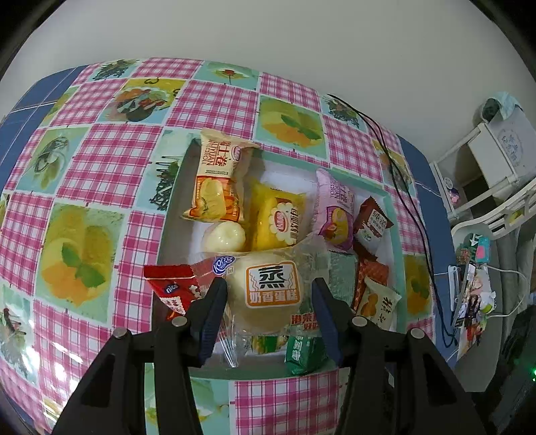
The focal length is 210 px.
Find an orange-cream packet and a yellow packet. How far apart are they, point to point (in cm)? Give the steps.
Orange-cream packet: pixel (226, 156), depth ≈ 18.3 cm
Yellow packet: pixel (276, 210), depth ≈ 17.7 cm
Gap in the image plane ≈ 7.0 cm
Depth gap = 18.3 - 17.7 = 0.6 cm
Distance = √(gap in the image plane² + depth gap²) = √(7.0² + 0.6²) = 7.0 cm
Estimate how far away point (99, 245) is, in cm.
15.8
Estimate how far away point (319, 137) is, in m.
0.302
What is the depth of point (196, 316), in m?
0.078
